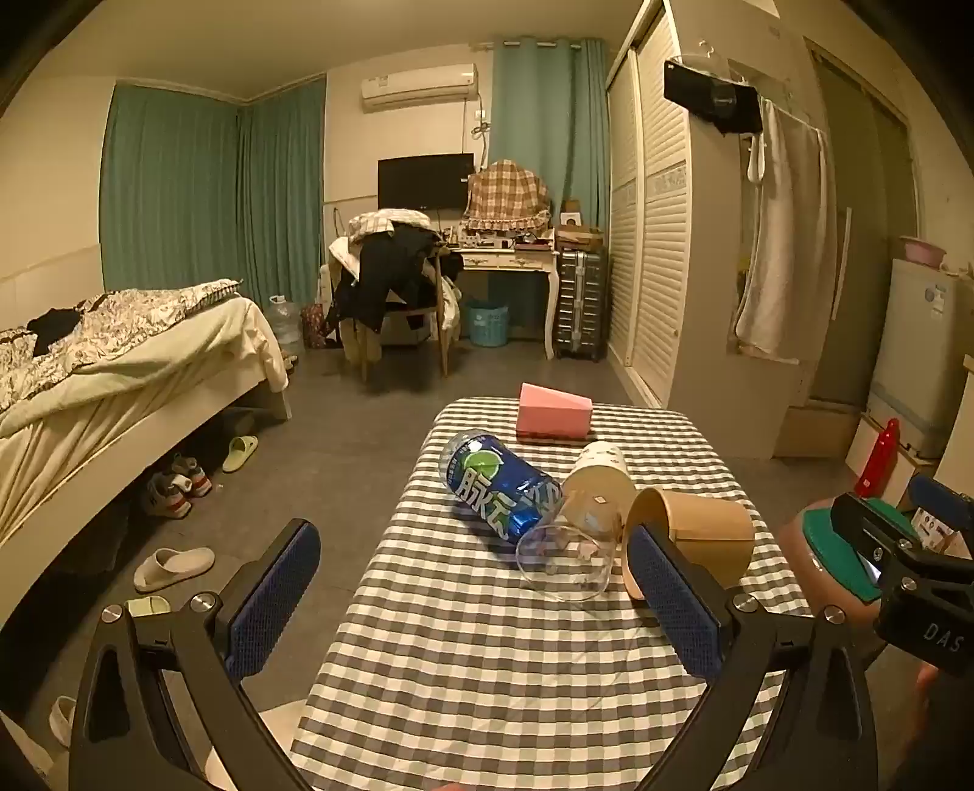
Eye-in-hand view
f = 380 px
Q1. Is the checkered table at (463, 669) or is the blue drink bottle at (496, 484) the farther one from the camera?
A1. the blue drink bottle

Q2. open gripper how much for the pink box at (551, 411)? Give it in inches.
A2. roughly 2.5 in

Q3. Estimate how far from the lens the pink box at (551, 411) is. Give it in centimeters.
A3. roughly 45.5 cm

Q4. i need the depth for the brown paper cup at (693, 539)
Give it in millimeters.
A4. roughly 208 mm

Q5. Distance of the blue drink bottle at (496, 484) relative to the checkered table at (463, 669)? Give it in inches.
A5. roughly 5.7 in

